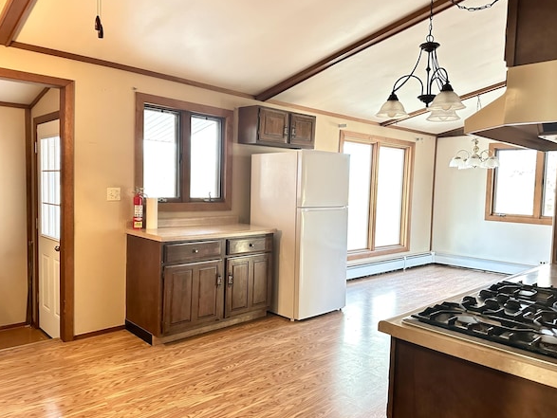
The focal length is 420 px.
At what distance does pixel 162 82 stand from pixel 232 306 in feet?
7.10

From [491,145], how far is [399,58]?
334 cm

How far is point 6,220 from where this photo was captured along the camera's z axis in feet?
13.9

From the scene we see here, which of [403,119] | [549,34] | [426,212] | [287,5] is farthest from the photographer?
[426,212]

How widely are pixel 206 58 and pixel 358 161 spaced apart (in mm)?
3240

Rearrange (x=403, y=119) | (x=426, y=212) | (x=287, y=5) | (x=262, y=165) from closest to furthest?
(x=287, y=5) → (x=262, y=165) → (x=403, y=119) → (x=426, y=212)

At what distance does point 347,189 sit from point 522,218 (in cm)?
374

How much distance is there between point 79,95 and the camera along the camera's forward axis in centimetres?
338

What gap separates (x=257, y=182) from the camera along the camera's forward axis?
14.6 ft

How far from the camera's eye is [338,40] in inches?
147

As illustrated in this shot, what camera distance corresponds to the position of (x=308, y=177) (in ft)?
13.3

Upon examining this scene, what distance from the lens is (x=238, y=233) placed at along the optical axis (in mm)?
3785

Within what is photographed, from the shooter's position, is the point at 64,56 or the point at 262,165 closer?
the point at 64,56

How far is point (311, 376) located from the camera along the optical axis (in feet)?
9.66

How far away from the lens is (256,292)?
13.3ft

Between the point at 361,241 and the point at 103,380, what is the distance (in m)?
4.40

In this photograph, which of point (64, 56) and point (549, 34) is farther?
point (64, 56)

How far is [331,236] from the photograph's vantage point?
4.34 meters

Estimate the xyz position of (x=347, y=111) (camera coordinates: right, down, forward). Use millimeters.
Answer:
(930, -1311, 5636)

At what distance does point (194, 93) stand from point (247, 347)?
245cm

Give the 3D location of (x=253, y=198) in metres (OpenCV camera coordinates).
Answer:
(-0.27, -0.11, 4.51)

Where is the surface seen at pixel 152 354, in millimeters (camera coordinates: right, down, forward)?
(-989, 1138, 3264)

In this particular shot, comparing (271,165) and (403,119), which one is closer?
(271,165)
